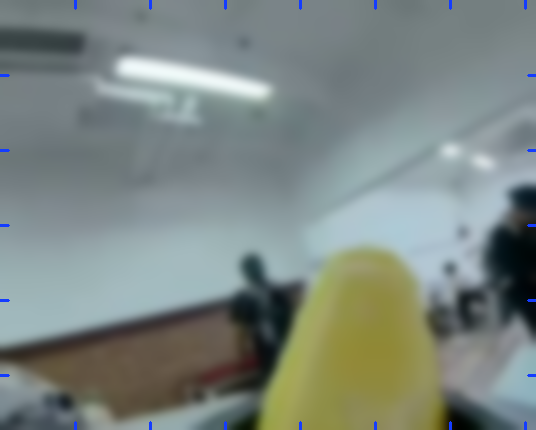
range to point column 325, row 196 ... 12.0 ft.
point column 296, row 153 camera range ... 13.2 ft.
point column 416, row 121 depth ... 8.4 ft.
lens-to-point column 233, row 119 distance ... 11.1 ft.
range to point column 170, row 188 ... 11.3 ft.
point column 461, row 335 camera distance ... 11.3 ft.
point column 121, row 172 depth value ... 10.7 ft.
